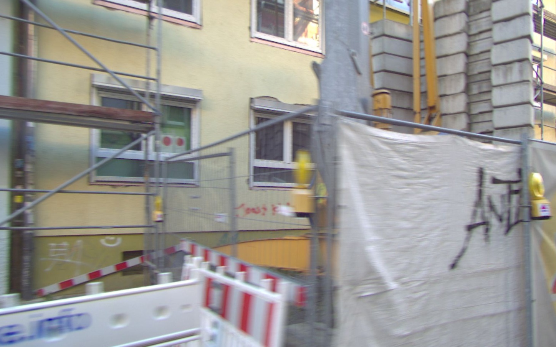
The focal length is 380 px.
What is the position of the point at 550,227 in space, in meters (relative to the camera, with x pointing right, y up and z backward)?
(2.14, -0.41, -3.04)

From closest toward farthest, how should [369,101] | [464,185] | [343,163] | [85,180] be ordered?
1. [343,163]
2. [464,185]
3. [369,101]
4. [85,180]

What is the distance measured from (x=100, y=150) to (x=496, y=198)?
5385 millimetres

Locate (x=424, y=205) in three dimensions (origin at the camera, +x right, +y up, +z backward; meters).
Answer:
(0.92, -0.20, -2.39)

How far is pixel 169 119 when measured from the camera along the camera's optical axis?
22.2ft

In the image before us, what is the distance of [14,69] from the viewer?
17.6ft

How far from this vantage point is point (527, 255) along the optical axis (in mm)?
2820

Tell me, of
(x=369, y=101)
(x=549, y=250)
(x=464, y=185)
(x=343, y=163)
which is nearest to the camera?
(x=343, y=163)

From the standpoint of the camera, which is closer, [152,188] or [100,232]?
[152,188]

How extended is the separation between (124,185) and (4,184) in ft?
5.30

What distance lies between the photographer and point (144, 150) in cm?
603

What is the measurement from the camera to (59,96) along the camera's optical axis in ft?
16.1

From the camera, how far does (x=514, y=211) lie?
290 cm

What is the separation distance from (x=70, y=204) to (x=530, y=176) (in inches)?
225

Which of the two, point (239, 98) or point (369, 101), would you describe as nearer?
point (369, 101)

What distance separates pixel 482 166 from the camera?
2704 mm

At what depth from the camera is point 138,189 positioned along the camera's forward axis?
20.1 ft

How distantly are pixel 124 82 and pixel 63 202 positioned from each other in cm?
202

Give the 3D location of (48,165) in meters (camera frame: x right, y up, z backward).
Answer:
(-3.41, 0.11, -5.51)

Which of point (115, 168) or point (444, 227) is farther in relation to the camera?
point (115, 168)

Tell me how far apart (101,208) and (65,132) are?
123 cm

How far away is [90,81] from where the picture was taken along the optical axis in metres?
5.88

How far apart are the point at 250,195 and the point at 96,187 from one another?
2.69 m
